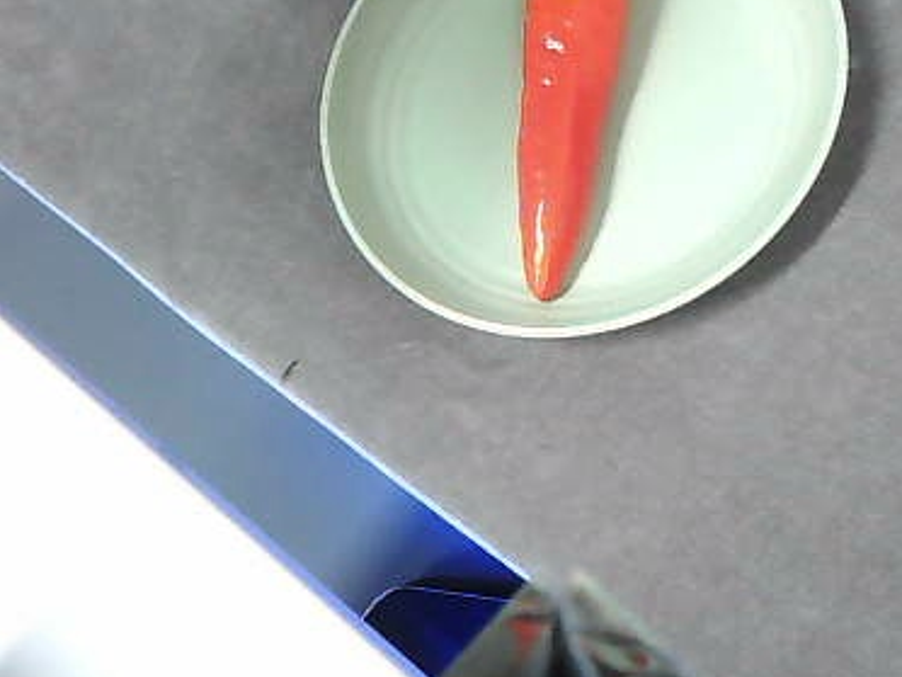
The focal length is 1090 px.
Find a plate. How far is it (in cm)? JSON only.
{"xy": [731, 83], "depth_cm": 41.4}
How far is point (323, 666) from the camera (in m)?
0.394
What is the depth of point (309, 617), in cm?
40.0
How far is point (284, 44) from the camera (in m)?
0.472
